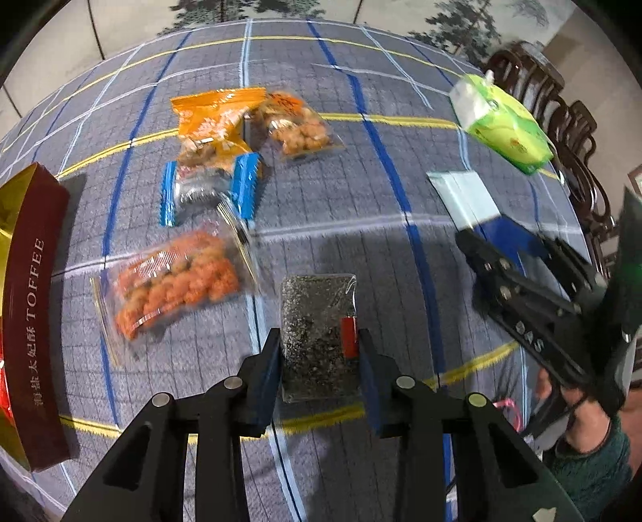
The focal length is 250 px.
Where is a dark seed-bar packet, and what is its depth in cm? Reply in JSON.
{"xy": [319, 365], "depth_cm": 10.4}
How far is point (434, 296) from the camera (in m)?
0.148
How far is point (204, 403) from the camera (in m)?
0.064
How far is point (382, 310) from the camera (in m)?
0.140
